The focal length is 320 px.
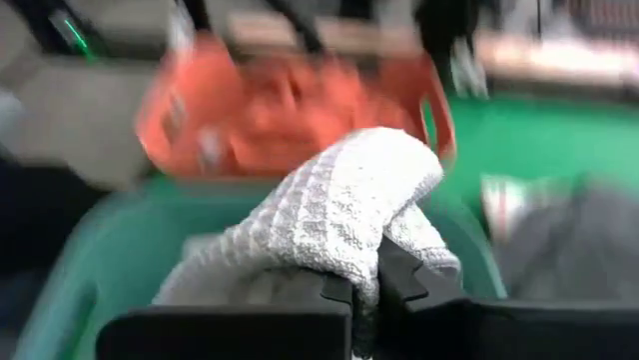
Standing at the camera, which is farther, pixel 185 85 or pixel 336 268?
pixel 185 85

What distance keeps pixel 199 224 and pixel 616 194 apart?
380mm

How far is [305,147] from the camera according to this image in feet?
0.861

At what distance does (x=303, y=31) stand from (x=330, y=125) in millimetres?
255

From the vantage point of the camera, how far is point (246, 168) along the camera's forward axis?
260mm

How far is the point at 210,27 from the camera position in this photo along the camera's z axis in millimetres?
475

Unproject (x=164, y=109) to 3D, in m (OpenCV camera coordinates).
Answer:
(-0.158, -0.071, 0.316)

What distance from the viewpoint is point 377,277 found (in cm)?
7.4

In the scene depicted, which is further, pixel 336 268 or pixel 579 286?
pixel 579 286

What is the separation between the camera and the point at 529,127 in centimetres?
47.0

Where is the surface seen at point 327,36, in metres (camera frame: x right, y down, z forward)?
(0.006, -0.261, 0.580)

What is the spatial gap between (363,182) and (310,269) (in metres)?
0.029

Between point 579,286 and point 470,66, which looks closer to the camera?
point 579,286

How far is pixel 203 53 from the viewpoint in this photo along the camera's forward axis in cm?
35.3

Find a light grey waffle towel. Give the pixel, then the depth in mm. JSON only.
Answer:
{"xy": [339, 209], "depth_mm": 81}

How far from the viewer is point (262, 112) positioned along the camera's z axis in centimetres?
28.1

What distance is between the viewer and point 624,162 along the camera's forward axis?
0.432 m

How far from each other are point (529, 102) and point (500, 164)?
0.159 meters
